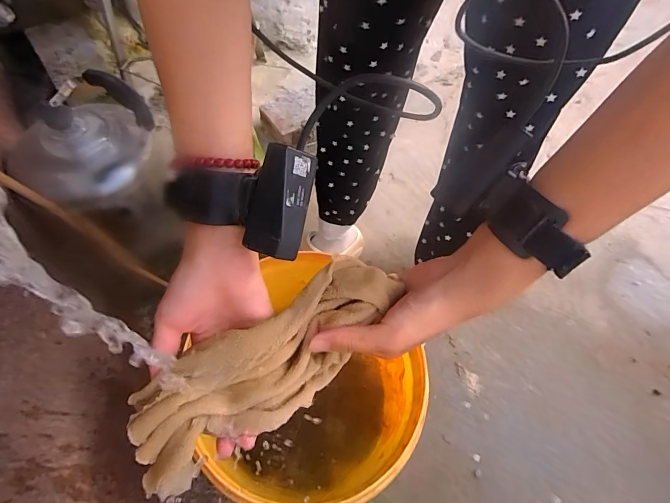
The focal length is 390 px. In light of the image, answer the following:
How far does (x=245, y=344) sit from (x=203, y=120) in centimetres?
14.8

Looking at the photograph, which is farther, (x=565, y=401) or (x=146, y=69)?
(x=146, y=69)

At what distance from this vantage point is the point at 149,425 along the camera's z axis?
240 millimetres

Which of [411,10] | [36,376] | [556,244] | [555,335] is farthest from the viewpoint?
[555,335]

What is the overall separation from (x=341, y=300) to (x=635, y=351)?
0.827 metres

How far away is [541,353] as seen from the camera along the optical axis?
2.585 ft

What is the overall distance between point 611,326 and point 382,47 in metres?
0.766

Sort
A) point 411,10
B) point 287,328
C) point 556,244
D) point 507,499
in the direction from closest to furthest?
point 556,244
point 287,328
point 411,10
point 507,499

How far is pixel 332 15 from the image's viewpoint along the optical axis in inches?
18.74

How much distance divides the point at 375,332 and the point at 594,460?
2.243 feet

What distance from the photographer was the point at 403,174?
1049 mm

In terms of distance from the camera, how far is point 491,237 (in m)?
0.255

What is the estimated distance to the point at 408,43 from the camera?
0.501m

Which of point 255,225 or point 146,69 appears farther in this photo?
point 146,69

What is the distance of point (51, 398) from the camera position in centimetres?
41.2

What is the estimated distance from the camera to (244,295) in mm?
267

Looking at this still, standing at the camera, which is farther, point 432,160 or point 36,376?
point 432,160

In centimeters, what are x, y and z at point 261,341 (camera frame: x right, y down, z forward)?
(-5.0, 6.1, 26.0)

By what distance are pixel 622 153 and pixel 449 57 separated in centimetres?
121.0

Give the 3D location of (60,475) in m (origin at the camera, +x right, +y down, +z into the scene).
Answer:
(-0.266, 0.216, 0.368)

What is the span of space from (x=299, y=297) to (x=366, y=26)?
1.172 feet

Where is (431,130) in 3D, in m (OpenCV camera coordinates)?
(0.275, -0.348, 1.113)

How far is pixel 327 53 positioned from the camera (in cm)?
52.1
